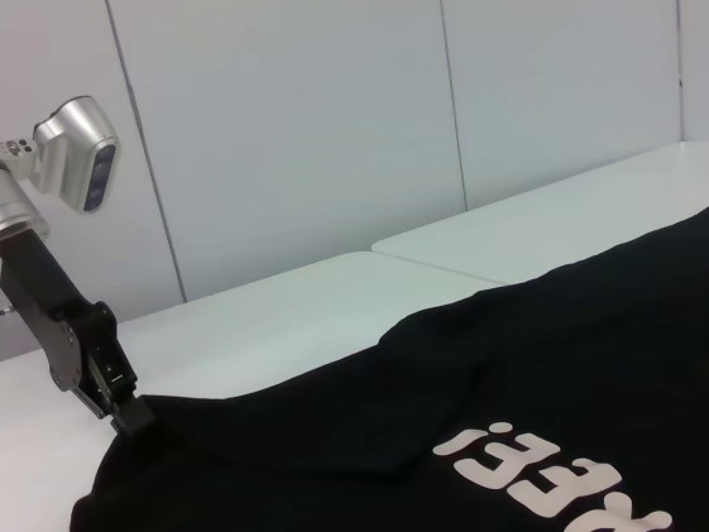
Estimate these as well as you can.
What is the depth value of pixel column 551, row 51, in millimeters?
1064
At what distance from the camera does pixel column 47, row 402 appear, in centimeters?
64.3
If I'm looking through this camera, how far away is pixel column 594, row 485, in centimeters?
37.8
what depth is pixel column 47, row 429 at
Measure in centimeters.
59.1
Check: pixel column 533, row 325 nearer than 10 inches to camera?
No.
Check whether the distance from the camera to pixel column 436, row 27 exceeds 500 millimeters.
Yes.
